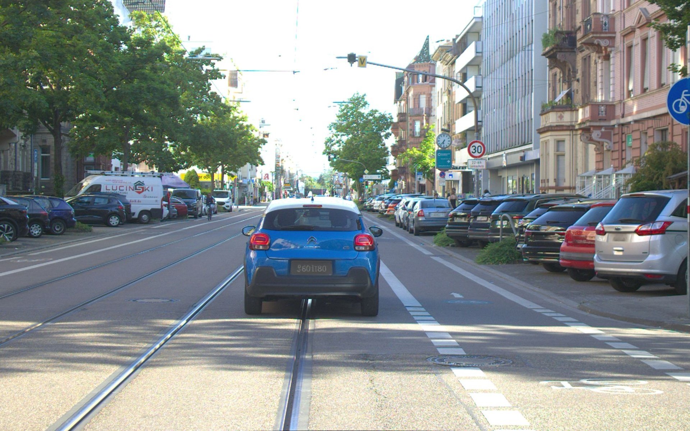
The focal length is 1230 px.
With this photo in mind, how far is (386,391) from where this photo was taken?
9.65 metres

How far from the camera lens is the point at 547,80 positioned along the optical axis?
73194 millimetres

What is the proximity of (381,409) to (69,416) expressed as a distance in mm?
2189

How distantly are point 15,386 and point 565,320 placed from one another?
25.4ft

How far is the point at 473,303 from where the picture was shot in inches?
711

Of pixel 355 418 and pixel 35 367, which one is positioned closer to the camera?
pixel 355 418

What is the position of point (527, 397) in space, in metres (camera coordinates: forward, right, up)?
(9.38, 1.41, -1.41)

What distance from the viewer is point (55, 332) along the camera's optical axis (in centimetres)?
1364

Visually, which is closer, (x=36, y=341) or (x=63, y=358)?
(x=63, y=358)

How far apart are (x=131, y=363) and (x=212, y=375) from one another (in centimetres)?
104

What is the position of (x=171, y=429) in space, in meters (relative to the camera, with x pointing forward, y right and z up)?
(7.99, -1.11, -1.41)

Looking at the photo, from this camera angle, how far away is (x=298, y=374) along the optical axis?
10.5m

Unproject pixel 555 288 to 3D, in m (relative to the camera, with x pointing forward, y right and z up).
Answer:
(21.08, 3.64, -1.32)

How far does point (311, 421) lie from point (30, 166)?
64.6m

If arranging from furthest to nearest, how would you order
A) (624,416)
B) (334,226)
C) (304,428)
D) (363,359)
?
(334,226), (363,359), (624,416), (304,428)

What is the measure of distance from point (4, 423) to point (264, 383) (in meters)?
2.44

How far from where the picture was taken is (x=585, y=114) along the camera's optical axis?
6047cm

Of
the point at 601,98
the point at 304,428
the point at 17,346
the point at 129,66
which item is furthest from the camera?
the point at 601,98

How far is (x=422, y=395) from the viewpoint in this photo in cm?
938

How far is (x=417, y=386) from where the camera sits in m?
9.93

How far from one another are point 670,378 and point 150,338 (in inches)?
216

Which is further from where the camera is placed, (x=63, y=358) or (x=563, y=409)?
(x=63, y=358)

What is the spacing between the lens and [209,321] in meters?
15.1
